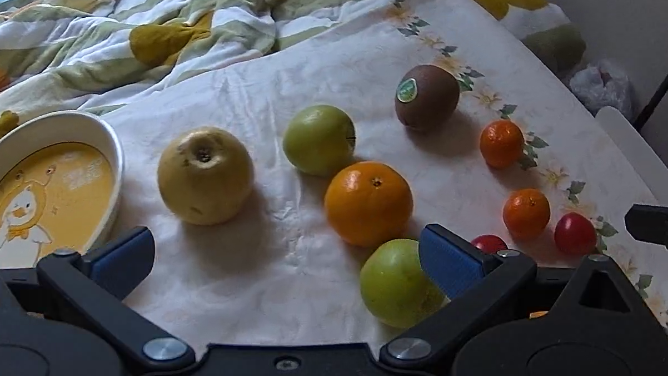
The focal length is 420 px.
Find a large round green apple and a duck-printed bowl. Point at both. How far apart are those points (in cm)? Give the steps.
Large round green apple: at (319, 136), depth ≈ 28.9 cm
Duck-printed bowl: at (44, 192), depth ≈ 33.0 cm
Gap across the image ≈ 24.9 cm
Depth gap = 33.0 − 28.9 = 4.1 cm
Distance = √(gap across the image² + depth gap²) = √(24.9² + 4.1²) = 25.2 cm
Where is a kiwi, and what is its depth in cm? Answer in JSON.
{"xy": [427, 96], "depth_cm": 31.0}
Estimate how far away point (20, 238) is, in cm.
29.9
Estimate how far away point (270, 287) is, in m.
0.26
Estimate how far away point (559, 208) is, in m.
0.26
